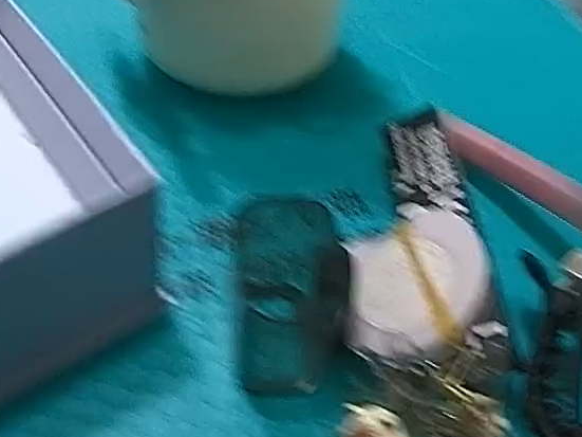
If the round white compact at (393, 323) and the pink tube were packed in a box in reverse order from how the photo shows them, which side would the pink tube be on, right or left?
left
If I add a logo on one half, which half makes it overlap the pink tube, left or right?
right
If a printer prints this photo starting from its top edge, which of the round white compact or the pink tube gets printed first?
the pink tube
Measuring sideways from the round white compact, which edge of the frame, right or left, could a ruler reach only in the longest distance?
left
